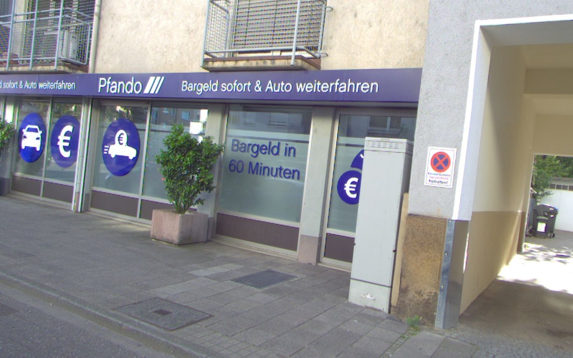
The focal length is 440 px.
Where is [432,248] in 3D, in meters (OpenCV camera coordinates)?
(1.53, 0.70, 4.45)

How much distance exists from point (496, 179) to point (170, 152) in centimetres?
536

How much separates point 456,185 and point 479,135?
23.8 inches

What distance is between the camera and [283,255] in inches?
287

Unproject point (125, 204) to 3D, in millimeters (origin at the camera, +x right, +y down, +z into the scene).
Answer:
(-3348, 528, 9492)

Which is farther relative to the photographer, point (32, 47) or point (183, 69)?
point (32, 47)

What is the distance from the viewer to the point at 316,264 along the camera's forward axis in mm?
6818

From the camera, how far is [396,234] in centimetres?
476

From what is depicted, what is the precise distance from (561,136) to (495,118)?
869cm

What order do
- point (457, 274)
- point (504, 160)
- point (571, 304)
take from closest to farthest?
point (457, 274) < point (571, 304) < point (504, 160)

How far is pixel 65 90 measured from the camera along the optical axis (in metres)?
9.86

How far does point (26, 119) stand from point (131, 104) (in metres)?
3.94

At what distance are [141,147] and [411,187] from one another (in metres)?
6.31

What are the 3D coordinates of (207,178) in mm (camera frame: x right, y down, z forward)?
(-1287, -6, 7353)

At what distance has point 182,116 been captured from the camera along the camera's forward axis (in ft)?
38.4

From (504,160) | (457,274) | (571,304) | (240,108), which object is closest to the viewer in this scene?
(457,274)

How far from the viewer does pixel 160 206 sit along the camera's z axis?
8915 mm

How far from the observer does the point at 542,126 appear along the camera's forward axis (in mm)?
12867

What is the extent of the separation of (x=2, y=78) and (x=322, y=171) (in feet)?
28.9

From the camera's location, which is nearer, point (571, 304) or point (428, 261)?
point (428, 261)

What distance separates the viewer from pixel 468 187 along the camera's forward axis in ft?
14.6

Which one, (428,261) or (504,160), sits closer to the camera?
(428,261)

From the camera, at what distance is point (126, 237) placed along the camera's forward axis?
778cm
